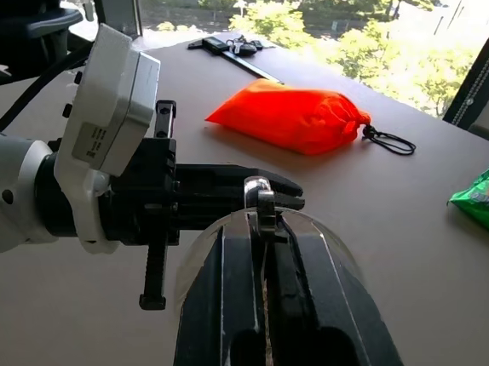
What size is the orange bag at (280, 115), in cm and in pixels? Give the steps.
Actual span ≈ 18.8 cm
Endpoints: (221, 105), (357, 129)
Apparent span = √((357 − 221)² + (129 − 105)²) = 138 px
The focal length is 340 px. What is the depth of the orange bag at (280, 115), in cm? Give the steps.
Depth = focal length × actual span / apparent span = 340 × 18.8 / 138 = 46.3 cm
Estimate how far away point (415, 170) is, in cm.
43.5
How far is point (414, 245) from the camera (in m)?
0.341
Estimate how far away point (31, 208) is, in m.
0.171
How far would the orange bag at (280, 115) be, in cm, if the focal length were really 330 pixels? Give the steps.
Depth = focal length × actual span / apparent span = 330 × 18.8 / 138 = 45.0 cm
